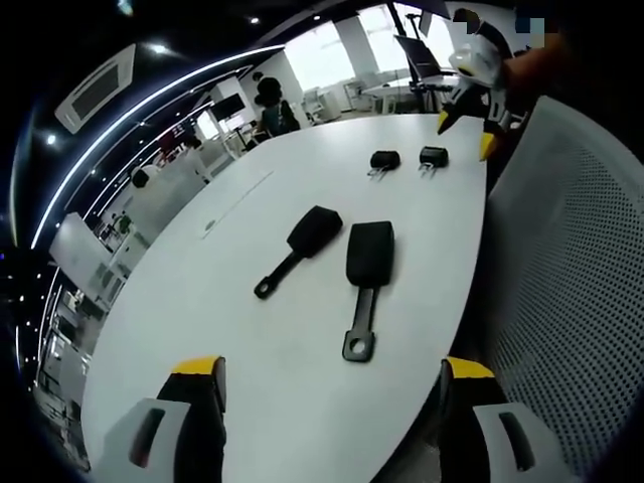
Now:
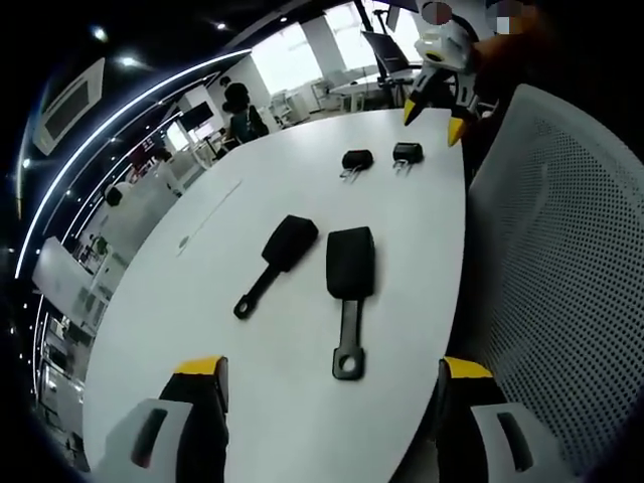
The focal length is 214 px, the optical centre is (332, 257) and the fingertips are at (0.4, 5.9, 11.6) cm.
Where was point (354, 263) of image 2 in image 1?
[374, 254]
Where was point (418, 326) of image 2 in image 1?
[428, 316]
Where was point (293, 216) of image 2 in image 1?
[319, 207]
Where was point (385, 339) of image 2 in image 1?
[397, 326]
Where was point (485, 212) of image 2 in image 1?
[503, 217]
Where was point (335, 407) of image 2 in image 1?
[341, 389]
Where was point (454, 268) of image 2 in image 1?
[468, 265]
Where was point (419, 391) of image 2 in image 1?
[422, 379]
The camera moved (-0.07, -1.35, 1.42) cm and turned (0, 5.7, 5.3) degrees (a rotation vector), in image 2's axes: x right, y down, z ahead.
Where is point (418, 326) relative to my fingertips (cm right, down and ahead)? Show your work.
In image 1: (428, 316)
Lens distortion: small
Corrected for the turn = (428, 316) rotated by (0, -5.7, -5.3) degrees = (408, 306)
Disparity in y = 306 - 326 = -20 px
Pixels from centre = 306 - 257 = 49 px
Depth = (focal length × move down - pixels from centre × move ahead) / disparity = (214 × (-1.35) - 49 × 1.42) / (-20) = (-288.9 - 69.58) / (-20) = -358.48 / (-20) = 17.9 cm
Right of the camera ≈ 7.9 cm
Down from the camera ≈ 6.3 cm
From the fingertips = (right, down, depth) - fingertips = (7.9, 6.3, 17.9) - (0.4, 5.9, 11.6) = (7.5, 0.4, 6.3) cm
Between the fingers? no
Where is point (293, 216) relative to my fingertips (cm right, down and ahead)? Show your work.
In image 1: (319, 207)
Lens distortion: small
Corrected for the turn = (319, 207) rotated by (0, -5.7, -5.3) degrees = (293, 209)
Disparity in y = 209 - 216 = -7 px, too small to triangulate
Estimated depth ≈ 29.2 cm
Right of the camera ≈ -5.5 cm
Down from the camera ≈ -5.7 cm
From the fingertips = (right, down, depth) - fingertips = (-5.5, -5.7, 29.2) - (0.4, 5.9, 11.6) = (-5.9, -11.6, 17.6) cm
Between the fingers? no
